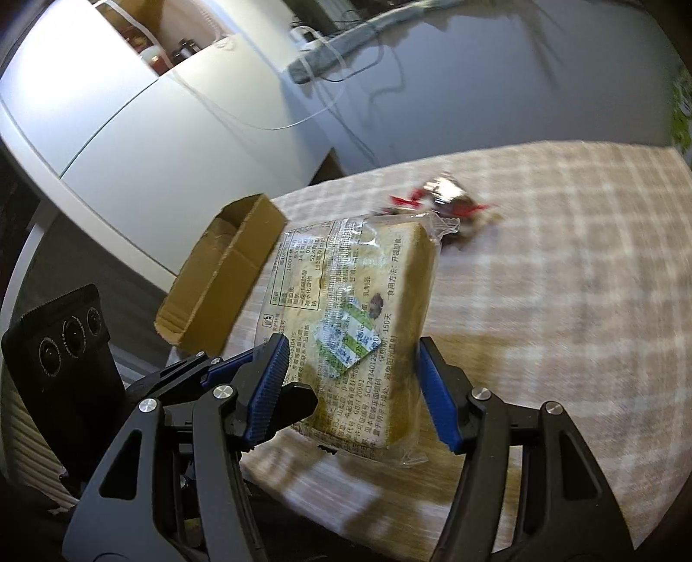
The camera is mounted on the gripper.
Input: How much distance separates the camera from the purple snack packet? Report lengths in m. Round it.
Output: I don't see any purple snack packet in this image.
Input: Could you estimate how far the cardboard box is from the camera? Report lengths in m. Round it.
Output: Maybe 0.32 m.
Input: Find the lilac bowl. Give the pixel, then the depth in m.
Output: I don't see the lilac bowl anywhere in the frame.
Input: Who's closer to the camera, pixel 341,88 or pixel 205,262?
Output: Pixel 205,262 is nearer.
